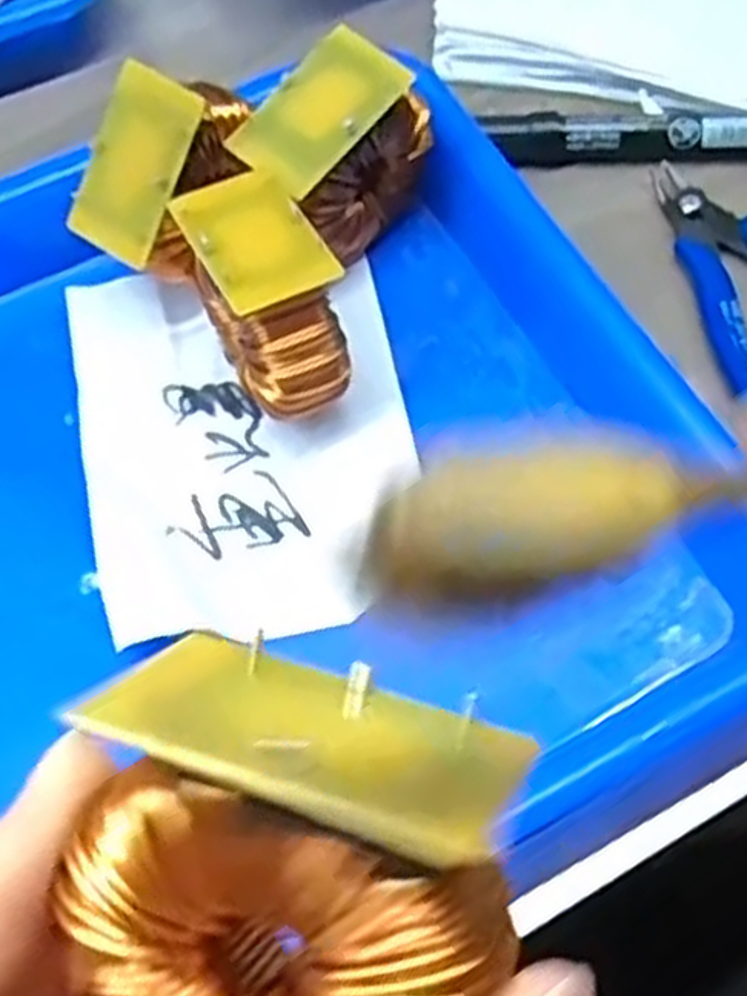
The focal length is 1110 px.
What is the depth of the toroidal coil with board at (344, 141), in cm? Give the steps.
Endpoints: (291, 194), (412, 73)
True size ~ 5.2 cm
Size in pixels = sqrt((412 - 291)**2 + (194 - 73)**2) = 171 px
Depth = focal length * true size / size in pixels = 1110 * 5.2 / 171 = 33.8 cm
